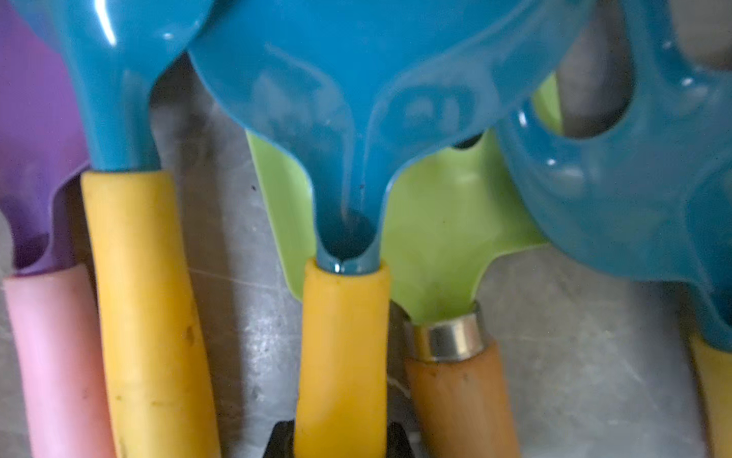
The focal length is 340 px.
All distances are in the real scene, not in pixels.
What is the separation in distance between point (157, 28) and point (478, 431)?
10.4 cm

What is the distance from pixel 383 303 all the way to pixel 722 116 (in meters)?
0.080

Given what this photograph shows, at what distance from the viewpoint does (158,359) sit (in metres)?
0.070

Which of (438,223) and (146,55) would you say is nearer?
(146,55)

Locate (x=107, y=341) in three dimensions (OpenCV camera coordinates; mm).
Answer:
(-57, 23, 69)

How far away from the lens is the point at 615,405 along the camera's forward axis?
0.103m

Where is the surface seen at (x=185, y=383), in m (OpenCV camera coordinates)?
(-0.042, 0.034, 0.074)

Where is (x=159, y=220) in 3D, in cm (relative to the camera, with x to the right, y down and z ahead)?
(-4.5, -0.2, 7.0)

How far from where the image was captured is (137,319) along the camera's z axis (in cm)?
6.8

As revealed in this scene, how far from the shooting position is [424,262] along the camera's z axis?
8.9 cm

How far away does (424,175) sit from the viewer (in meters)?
0.085

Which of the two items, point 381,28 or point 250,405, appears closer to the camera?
point 381,28

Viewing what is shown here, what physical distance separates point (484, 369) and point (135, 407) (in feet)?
0.262

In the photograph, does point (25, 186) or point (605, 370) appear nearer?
point (25, 186)

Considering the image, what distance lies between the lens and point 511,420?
8.7 centimetres

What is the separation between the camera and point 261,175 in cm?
8.4

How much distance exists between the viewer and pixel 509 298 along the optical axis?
0.319ft

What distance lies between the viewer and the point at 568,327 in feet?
0.325

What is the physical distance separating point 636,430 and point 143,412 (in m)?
0.132

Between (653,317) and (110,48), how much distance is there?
13.9 centimetres
